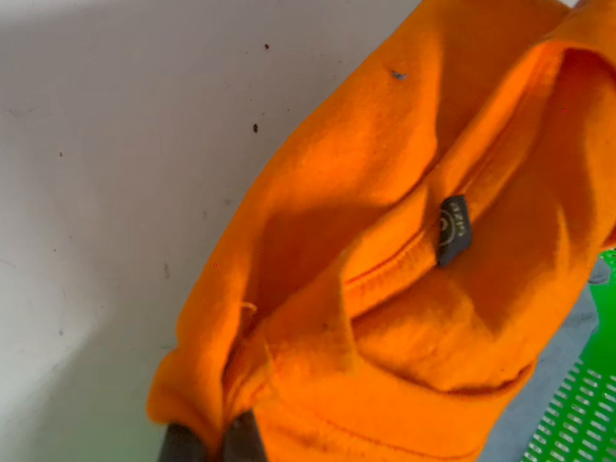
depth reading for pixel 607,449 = 373 millimetres
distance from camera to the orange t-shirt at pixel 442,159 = 151 millimetres
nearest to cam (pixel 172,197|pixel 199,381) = pixel 199,381
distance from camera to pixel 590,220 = 166 millimetres
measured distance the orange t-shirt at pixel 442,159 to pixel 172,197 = 112 millimetres
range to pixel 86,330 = 179 millimetres
